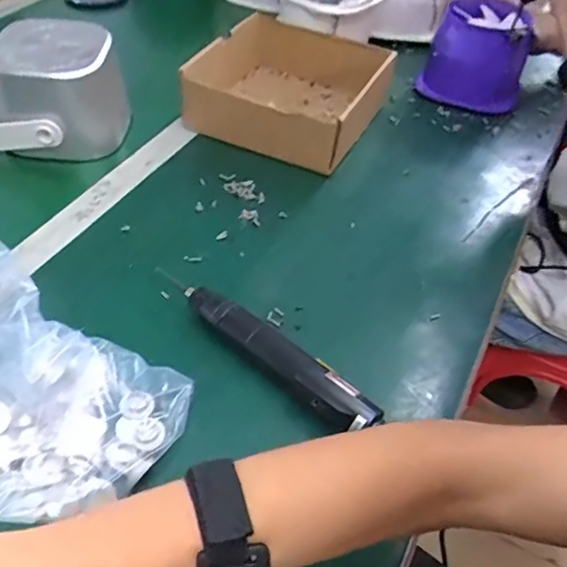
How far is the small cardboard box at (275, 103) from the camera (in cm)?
72.4
